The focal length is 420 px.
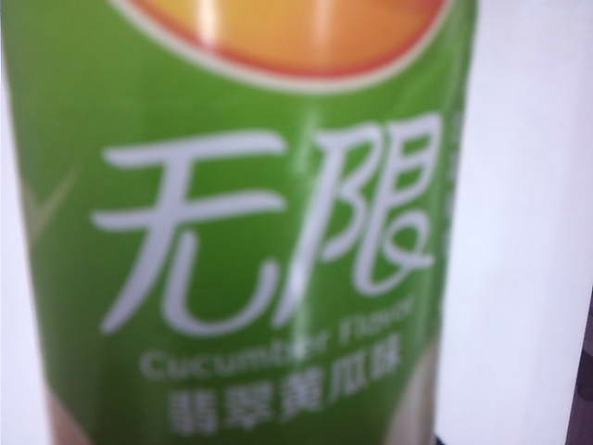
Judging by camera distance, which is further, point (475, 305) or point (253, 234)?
point (475, 305)

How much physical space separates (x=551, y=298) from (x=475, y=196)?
7.0 cm

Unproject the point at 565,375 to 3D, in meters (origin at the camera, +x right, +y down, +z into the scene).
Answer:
(0.146, 0.085, 0.236)

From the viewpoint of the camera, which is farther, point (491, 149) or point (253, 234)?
point (491, 149)

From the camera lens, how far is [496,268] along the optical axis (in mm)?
239

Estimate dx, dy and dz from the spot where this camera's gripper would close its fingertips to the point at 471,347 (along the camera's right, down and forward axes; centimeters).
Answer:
(10.4, 3.3, 14.6)

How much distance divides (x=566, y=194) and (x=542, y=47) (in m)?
0.08

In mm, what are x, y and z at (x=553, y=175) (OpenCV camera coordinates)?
(139, -27, 237)

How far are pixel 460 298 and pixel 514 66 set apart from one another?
0.440ft

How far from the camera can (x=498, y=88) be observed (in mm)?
239

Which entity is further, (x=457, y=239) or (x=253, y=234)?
(x=457, y=239)

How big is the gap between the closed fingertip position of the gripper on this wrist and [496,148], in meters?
0.20

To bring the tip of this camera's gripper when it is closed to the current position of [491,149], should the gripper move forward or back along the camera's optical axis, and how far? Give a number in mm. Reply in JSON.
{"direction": "forward", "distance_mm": 145}

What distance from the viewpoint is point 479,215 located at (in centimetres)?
24.0

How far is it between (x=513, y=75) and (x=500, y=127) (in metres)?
0.03

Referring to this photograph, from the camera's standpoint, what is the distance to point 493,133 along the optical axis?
0.24 metres

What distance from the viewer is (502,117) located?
0.24 m

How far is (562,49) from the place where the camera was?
0.23 meters

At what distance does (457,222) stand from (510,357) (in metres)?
0.08

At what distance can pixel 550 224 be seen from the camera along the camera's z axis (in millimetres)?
236

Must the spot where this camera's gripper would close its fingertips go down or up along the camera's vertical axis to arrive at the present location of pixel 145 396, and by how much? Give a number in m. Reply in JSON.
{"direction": "up", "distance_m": 0.019}

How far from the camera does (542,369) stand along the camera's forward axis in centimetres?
23.7

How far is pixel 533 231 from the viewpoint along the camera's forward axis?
0.778 ft

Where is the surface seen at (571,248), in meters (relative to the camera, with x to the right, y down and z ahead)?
(0.149, 0.014, 0.236)

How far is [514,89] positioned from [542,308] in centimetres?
12.4
